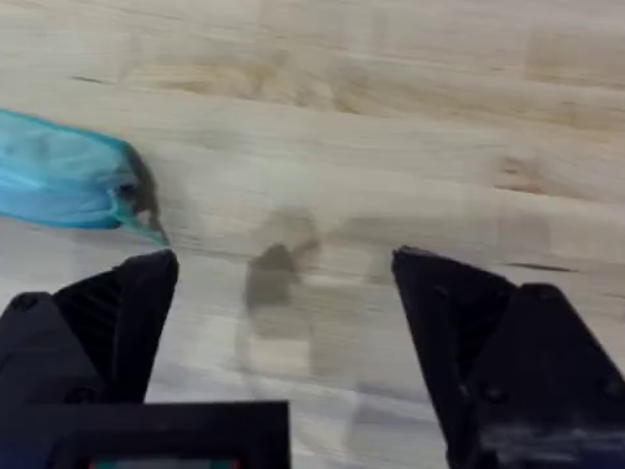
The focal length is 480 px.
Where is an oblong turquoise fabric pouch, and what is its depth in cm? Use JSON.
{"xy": [39, 171], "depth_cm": 32.0}
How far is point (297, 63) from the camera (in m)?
0.40
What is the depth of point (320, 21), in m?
0.40
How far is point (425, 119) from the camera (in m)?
0.39
